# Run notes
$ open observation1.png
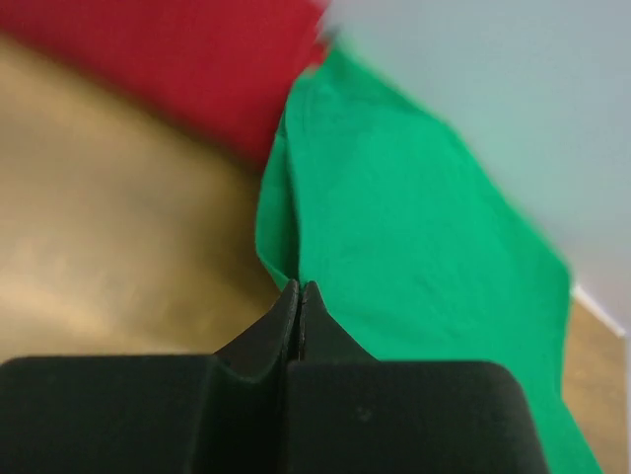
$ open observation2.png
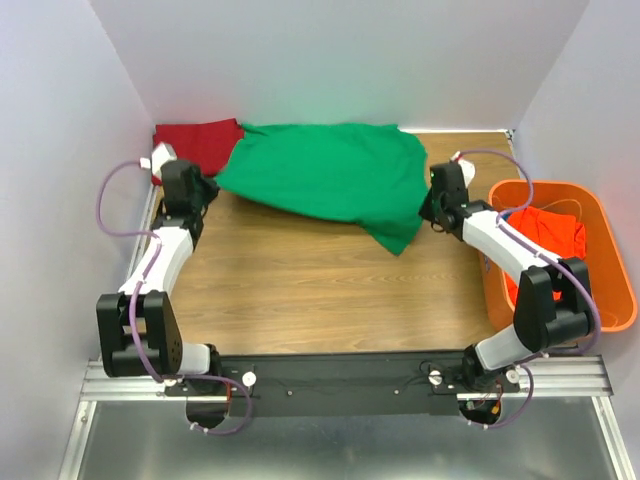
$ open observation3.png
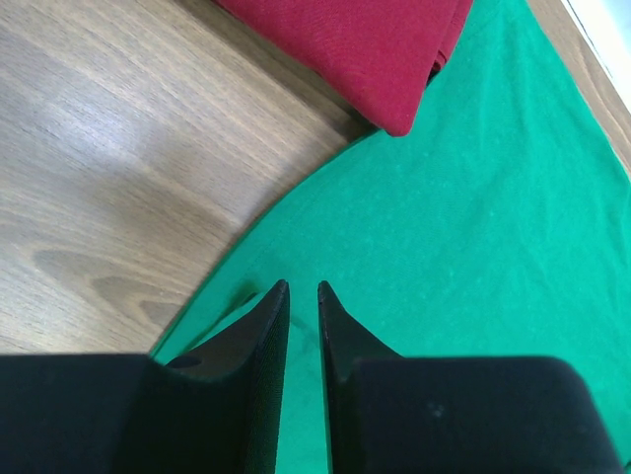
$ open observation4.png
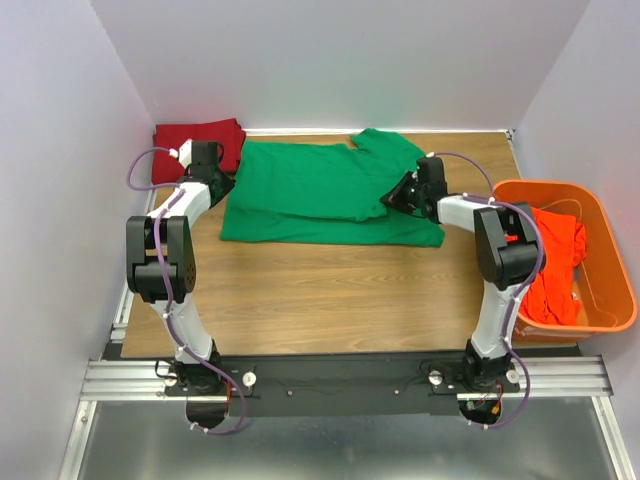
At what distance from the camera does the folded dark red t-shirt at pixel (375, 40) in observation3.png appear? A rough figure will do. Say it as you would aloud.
Seventeen centimetres
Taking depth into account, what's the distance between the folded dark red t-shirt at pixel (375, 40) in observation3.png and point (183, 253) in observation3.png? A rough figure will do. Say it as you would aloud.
Thirteen centimetres
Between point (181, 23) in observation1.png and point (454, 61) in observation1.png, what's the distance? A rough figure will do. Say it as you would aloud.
Twenty-nine centimetres
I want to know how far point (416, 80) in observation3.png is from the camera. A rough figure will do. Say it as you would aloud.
Eighteen centimetres
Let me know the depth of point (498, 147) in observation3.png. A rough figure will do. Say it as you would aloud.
Twenty-six centimetres
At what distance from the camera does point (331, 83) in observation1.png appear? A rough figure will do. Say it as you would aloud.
Forty-two centimetres
